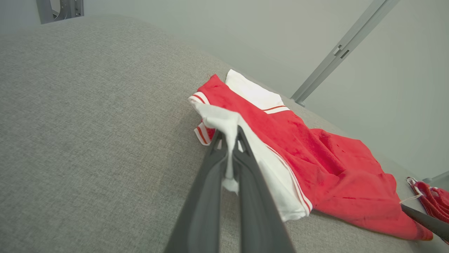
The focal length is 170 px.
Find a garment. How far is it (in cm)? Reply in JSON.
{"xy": [346, 188], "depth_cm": 21.0}
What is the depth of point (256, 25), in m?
0.59
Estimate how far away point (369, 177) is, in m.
0.23
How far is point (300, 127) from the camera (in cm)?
27.0
